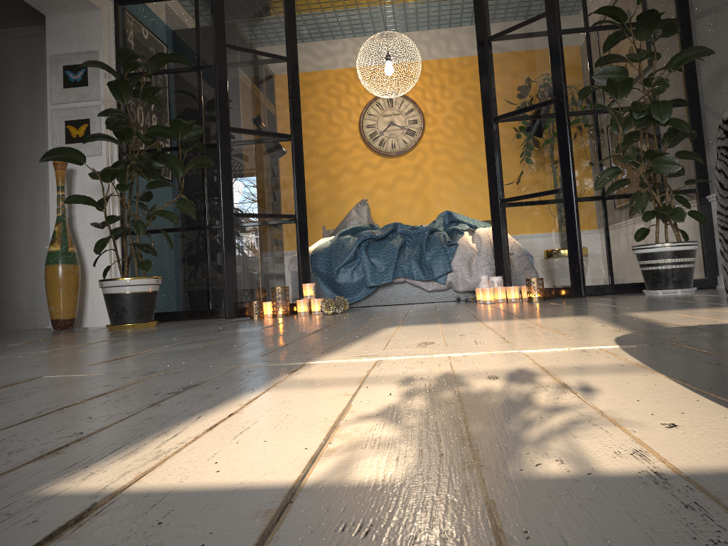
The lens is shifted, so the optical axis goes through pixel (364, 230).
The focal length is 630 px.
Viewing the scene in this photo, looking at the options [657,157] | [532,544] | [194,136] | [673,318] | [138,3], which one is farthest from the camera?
[138,3]

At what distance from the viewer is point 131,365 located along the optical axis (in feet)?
5.23

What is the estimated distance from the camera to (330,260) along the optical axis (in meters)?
4.69

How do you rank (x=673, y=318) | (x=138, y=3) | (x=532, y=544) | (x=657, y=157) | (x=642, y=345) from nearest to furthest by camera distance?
(x=532, y=544), (x=642, y=345), (x=673, y=318), (x=657, y=157), (x=138, y=3)

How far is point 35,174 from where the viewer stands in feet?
15.8

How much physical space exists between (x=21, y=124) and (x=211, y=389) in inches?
180

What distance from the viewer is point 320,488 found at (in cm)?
53

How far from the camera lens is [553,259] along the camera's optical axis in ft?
12.7

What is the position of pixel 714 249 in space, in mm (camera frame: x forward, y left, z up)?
(4041, -2254, -128)

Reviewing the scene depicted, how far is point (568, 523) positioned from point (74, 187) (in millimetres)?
4528

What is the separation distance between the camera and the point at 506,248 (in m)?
4.14

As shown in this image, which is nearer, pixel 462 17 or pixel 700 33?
pixel 700 33

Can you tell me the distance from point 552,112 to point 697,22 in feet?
3.94

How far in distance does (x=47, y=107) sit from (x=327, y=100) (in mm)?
3306

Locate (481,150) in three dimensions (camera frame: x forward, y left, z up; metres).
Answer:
(6.91, -1.29, 0.88)

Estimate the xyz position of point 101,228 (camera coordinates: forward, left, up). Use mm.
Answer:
(3947, 1648, 9)

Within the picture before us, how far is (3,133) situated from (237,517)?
5.24 metres

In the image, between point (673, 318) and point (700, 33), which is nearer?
point (673, 318)

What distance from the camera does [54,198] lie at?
4.38 m

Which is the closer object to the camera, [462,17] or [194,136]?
[194,136]

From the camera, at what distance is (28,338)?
3258mm

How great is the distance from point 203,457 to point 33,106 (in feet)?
16.3

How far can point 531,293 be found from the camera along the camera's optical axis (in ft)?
12.5
